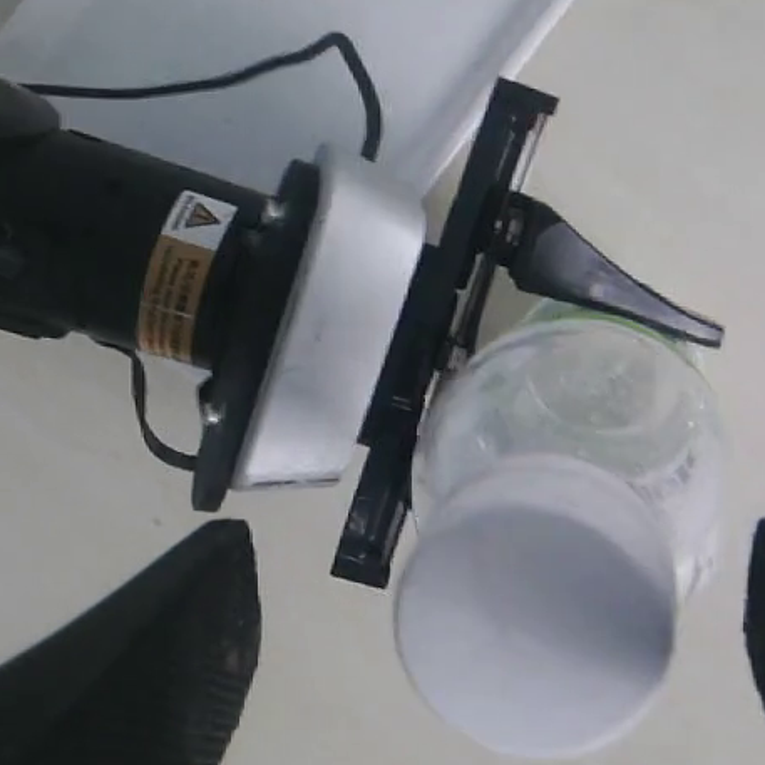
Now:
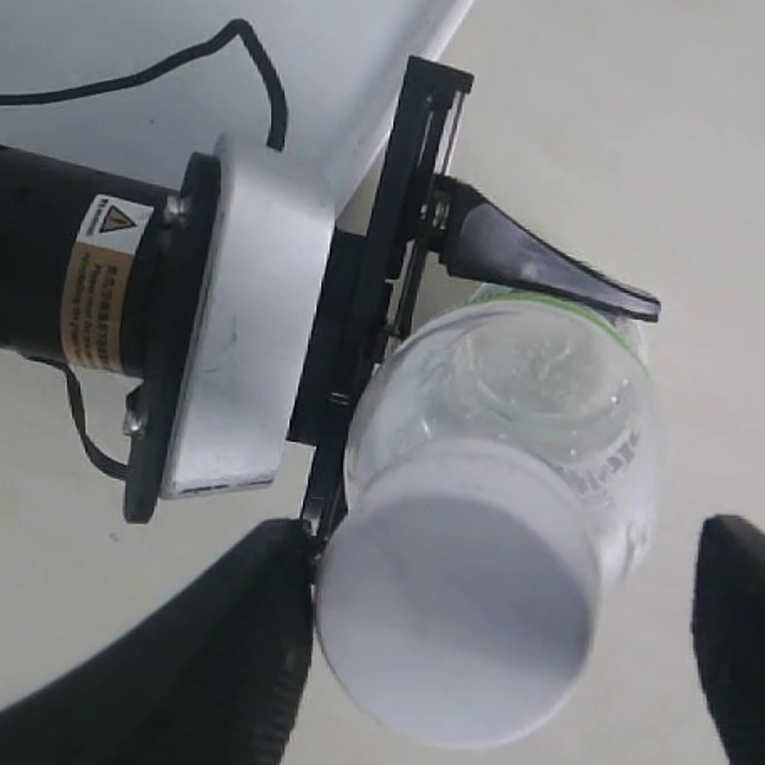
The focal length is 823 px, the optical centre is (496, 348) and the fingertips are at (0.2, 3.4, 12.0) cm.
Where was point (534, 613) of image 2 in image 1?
[612, 624]
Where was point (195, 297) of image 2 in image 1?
[283, 298]
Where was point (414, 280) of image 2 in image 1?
[481, 292]
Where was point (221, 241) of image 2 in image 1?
[316, 248]
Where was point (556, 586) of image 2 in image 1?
[636, 597]
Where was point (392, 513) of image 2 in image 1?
[477, 520]
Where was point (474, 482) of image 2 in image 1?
[562, 496]
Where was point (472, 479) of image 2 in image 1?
[559, 493]
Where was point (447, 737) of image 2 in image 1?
[518, 745]
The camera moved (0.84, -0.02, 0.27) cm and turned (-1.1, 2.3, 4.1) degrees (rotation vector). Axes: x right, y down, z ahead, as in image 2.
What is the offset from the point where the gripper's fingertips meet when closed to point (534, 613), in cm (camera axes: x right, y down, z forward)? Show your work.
Same point in image 1: (612, 624)
Lens distortion: small
With the camera's turn undone = (612, 624) rotated by (1.1, -2.3, -4.1) degrees = (597, 597)
Disparity in x = 597 − 534 = 63 px
Pixels from centre = 597 − 496 = 101 px
Depth = (focal length × move right − pixels from centre × move ahead) / disparity = (823 × 0.84 − 101 × 0.27) / 63 = (691.32 − 27.27) / 63 = 664.05 / 63 = 10.5 cm
Right of the camera = (x − centre x) × depth / focal length = (534 − 496) × 10.5 / 823 = 0.5 cm
Down from the camera = (y − centre y) × depth / focal length = (613 − 348) × 10.5 / 823 = 3.4 cm
Offset = (right, down, depth) − fingertips = (0.5, 3.4, 10.5) − (0.2, 3.4, 12.0) = (0.3, 0.0, -1.5) cm
Between the fingers? yes
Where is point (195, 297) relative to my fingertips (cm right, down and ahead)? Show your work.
Same point in image 1: (283, 298)
Lens distortion: small
With the camera's turn undone = (283, 298) rotated by (1.1, -2.3, -4.1) degrees = (243, 298)
Disparity in x = 243 − 195 = 48 px
Pixels from centre = 243 − 496 = -253 px
Depth = (focal length × move right − pixels from centre × move ahead) / disparity = (823 × 0.84 − (-253) × 0.27) / 48 = (691.32 − (-68.31)) / 48 = 759.63 / 48 = 15.8 cm
Right of the camera = (x − centre x) × depth / focal length = (195 − 496) × 15.8 / 823 = -5.8 cm
Down from the camera = (y − centre y) × depth / focal length = (297 − 348) × 15.8 / 823 = -1.0 cm
Offset = (right, down, depth) − fingertips = (-5.8, -1.0, 15.8) − (0.2, 3.4, 12.0) = (-6.0, -4.4, 3.8) cm
Between the fingers? no
